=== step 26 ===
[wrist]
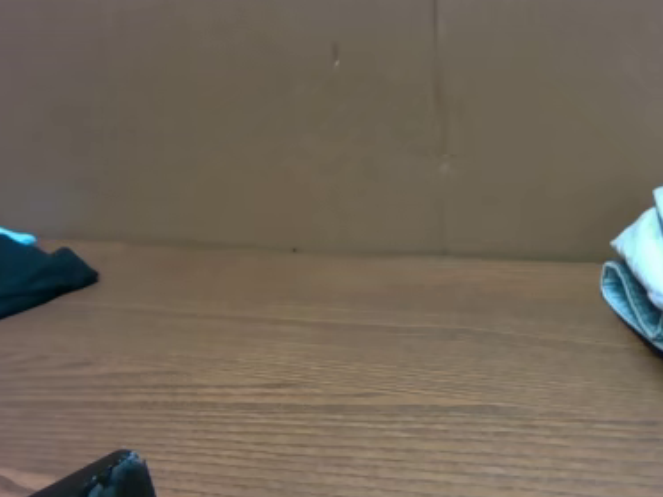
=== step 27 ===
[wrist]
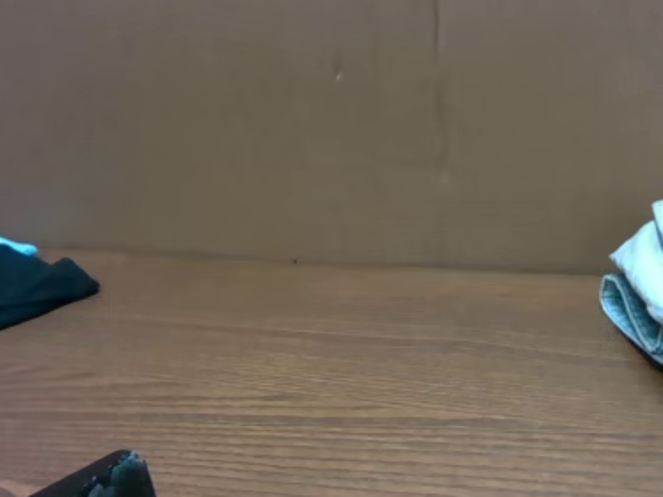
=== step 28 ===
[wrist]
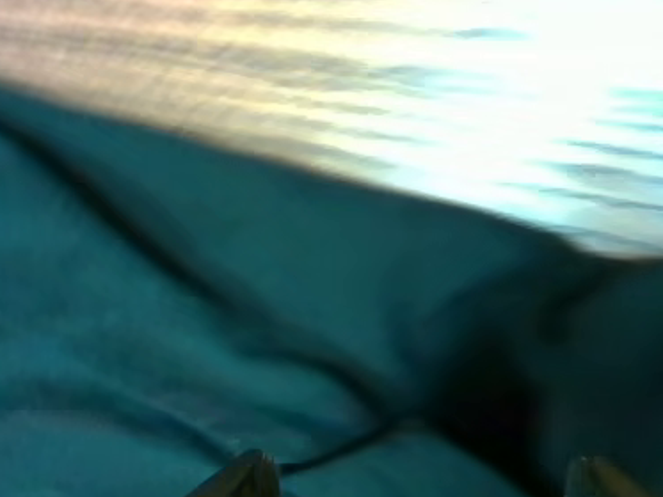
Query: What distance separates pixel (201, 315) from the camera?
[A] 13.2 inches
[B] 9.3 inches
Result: B
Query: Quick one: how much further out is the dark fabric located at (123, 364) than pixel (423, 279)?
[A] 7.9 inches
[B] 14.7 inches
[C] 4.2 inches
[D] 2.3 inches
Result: D
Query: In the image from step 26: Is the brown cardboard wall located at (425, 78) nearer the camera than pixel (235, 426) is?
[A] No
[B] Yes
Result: A
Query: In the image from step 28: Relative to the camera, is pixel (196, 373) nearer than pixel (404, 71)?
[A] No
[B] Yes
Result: A
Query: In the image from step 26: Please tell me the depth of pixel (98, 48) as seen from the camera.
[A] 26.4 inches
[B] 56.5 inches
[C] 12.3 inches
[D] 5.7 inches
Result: A
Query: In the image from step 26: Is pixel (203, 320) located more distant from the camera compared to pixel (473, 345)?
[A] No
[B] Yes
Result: B
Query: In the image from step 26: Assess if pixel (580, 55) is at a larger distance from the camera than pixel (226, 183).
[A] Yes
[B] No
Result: B
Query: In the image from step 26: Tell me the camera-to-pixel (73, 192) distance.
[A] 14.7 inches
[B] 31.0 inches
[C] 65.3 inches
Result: B
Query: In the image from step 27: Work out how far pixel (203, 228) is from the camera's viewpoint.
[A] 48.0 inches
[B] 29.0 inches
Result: B
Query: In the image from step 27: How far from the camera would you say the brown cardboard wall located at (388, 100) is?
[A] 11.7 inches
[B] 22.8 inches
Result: B
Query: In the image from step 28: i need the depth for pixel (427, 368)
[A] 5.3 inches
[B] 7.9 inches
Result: B
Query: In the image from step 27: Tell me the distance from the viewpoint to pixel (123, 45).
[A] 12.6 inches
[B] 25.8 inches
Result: B
